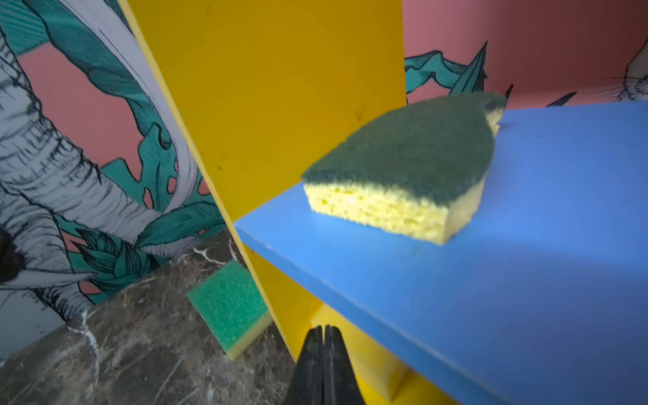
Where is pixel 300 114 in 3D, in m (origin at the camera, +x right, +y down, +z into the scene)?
(-0.013, -0.057, 0.146)

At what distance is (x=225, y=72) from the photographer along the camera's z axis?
0.112 metres

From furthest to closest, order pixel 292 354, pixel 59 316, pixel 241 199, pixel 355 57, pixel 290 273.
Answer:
pixel 59 316
pixel 292 354
pixel 355 57
pixel 241 199
pixel 290 273

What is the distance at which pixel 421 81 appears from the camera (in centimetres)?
38.0

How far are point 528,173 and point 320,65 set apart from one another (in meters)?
0.128

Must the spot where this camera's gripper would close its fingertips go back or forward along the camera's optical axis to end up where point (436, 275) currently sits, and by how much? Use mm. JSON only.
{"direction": "back", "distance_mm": 27}

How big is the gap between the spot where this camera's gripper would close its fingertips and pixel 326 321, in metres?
0.095

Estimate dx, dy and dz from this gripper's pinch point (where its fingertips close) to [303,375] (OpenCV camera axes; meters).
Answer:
(-0.004, -0.006, -0.029)

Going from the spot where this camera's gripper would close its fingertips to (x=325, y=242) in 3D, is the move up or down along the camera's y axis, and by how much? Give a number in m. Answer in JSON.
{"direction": "up", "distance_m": 0.038}

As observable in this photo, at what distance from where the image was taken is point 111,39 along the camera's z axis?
1.113ft

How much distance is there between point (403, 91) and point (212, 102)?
184 mm

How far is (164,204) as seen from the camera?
16.87 inches

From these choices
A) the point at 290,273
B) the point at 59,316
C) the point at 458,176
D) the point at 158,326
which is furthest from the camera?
the point at 59,316

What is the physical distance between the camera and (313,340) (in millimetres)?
84

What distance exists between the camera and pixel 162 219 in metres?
0.432

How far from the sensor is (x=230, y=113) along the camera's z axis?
116mm

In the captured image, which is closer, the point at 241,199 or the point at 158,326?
the point at 241,199

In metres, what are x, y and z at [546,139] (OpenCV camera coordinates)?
(0.116, -0.034, 0.116)

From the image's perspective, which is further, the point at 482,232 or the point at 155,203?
the point at 155,203

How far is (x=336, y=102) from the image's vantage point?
0.165 metres

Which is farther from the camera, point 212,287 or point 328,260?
point 212,287

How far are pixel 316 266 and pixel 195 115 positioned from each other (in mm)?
87

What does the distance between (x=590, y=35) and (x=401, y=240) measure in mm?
359

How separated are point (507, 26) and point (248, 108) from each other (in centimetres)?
35.7

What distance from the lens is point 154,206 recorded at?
41.8cm

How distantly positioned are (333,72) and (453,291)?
0.490 feet

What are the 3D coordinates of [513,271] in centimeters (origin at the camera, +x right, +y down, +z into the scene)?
(5.3, 1.6, 6.3)
